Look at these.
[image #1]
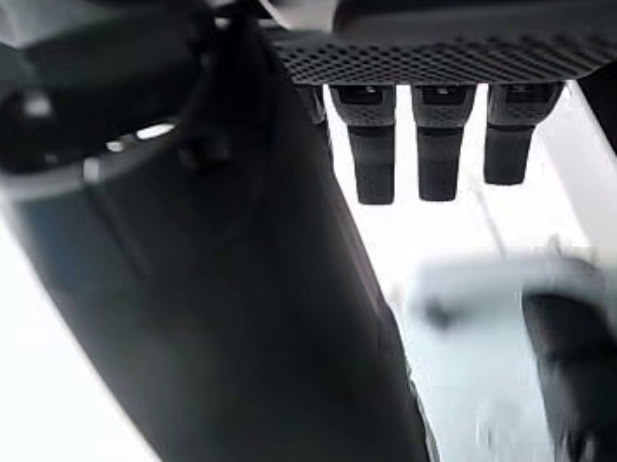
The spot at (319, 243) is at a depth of 6 centimetres.
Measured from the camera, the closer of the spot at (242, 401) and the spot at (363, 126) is the spot at (242, 401).
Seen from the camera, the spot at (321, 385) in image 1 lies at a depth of 7 centimetres.
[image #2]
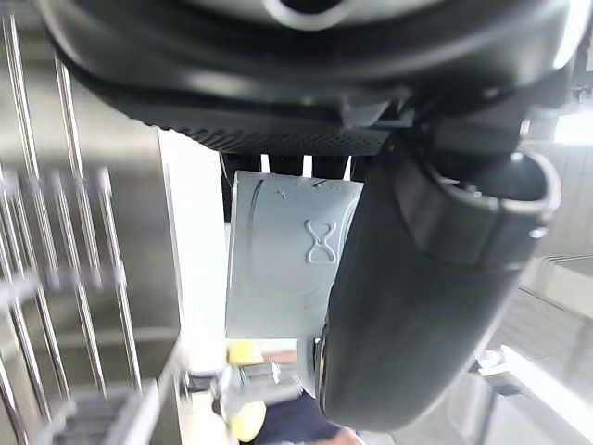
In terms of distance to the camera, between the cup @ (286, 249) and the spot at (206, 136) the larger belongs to the cup @ (286, 249).
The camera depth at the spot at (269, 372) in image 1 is 6 centimetres.
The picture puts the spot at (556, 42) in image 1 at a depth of 6 centimetres.
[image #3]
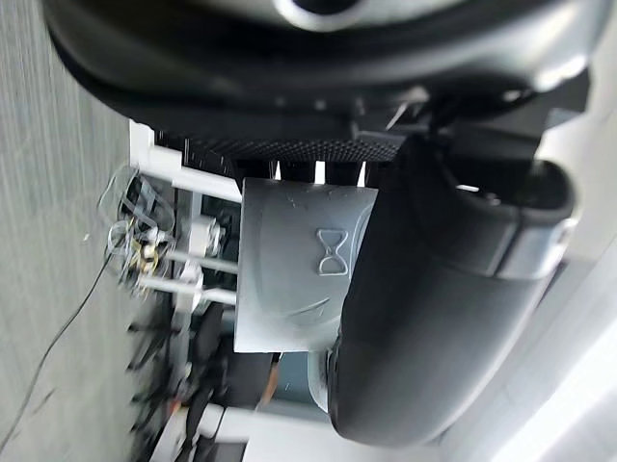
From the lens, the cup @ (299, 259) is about 10 centimetres away.
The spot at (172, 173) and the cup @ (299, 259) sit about 170 centimetres from each other.
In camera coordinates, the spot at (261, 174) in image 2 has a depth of 10 centimetres.
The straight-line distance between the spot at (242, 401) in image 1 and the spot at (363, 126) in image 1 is 9 centimetres.
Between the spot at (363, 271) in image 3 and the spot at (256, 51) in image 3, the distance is 4 centimetres.
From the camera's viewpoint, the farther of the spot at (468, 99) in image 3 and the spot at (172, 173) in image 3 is the spot at (172, 173) in image 3.
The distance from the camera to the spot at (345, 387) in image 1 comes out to 7 centimetres.
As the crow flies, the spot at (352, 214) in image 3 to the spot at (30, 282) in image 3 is 146 centimetres.
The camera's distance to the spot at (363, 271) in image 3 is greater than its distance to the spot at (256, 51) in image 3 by 2 centimetres.
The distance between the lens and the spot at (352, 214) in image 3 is 10 centimetres.
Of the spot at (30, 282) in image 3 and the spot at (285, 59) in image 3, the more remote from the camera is the spot at (30, 282) in image 3.
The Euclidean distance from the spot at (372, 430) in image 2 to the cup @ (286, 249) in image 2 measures 6 centimetres.
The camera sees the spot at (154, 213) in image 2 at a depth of 34 centimetres.
